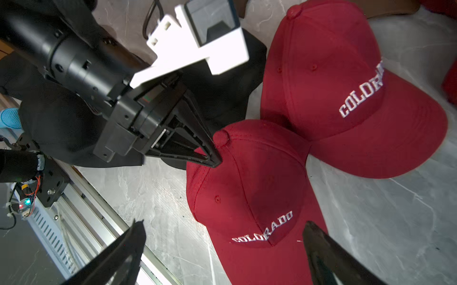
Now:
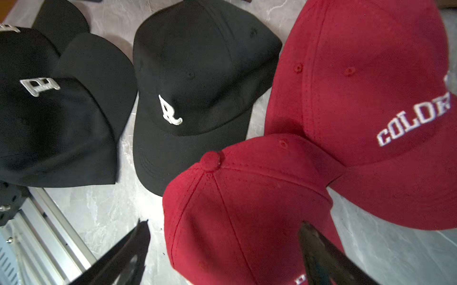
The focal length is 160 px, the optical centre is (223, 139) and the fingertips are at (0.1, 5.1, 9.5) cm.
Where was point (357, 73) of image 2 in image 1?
[318, 68]
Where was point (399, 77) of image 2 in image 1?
[345, 68]
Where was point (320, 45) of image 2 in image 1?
[291, 53]
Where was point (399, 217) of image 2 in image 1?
[362, 170]
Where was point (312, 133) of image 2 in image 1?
[294, 114]
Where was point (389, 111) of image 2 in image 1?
[344, 92]
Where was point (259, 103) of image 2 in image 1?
[253, 95]
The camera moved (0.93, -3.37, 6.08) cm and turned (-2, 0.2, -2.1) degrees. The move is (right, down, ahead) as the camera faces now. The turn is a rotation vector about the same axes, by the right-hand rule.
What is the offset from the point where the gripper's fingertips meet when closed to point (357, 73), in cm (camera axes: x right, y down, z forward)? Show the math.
Match in image 1: (318, 68)
Lens distortion: small
Without the rotation = (318, 68) rotated by (2, -0.2, 2.1) degrees = (321, 65)
Parallax in x = 321 - 357 = -36 px
Pixels from centre = 321 - 223 = 98 px
Depth = (focal length · move right - pixels from centre · move ahead) / parallax = (160 · 0.93 - 98 · 6.08) / (-36) = (148.8 - 595.84) / (-36) = -447.04 / (-36) = 12.4 cm
Right of the camera ≈ 10.4 cm
Down from the camera ≈ -4.8 cm
Offset = (right, down, depth) - fingertips = (10.4, -4.8, 12.4) - (0.1, 5.1, 9.5) = (10.3, -9.9, 2.9) cm
Between the fingers? no
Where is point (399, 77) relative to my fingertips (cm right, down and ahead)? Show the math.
Match in image 1: (345, 68)
Lens distortion: small
Without the rotation = (345, 68) rotated by (2, -0.2, 2.1) degrees = (349, 66)
Parallax in x = 349 - 399 = -50 px
Pixels from centre = 349 - 223 = 126 px
Depth = (focal length · move right - pixels from centre · move ahead) / parallax = (160 · 0.93 - 126 · 6.08) / (-50) = (148.8 - 766.08) / (-50) = -617.28 / (-50) = 12.3 cm
Right of the camera ≈ 13.5 cm
Down from the camera ≈ -4.5 cm
Offset = (right, down, depth) - fingertips = (13.5, -4.5, 12.3) - (0.1, 5.1, 9.5) = (13.4, -9.6, 2.8) cm
Between the fingers? no
